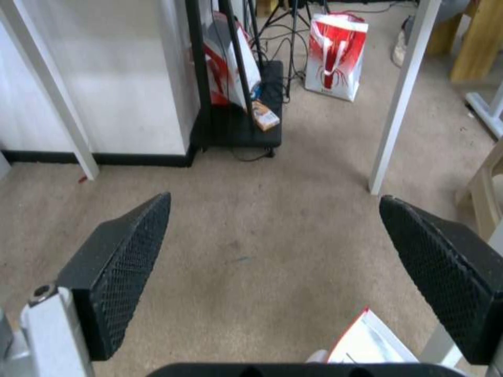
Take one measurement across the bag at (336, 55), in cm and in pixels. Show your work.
Physical size ≈ 27.9 cm
Edges: (309, 51), (362, 59)
Size in pixels = √((362 - 309)² + (59 - 51)²) = 54 px
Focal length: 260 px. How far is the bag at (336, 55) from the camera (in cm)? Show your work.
Distance = focal length × physical size / size in pixels = 260 × 27.9 / 54 = 134.3 cm
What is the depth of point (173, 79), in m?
0.966
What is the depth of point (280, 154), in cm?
117.9
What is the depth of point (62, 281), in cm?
6.8
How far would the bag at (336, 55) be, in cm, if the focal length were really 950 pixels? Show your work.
Distance = focal length × physical size / size in pixels = 950 × 27.9 / 54 = 490.8 cm
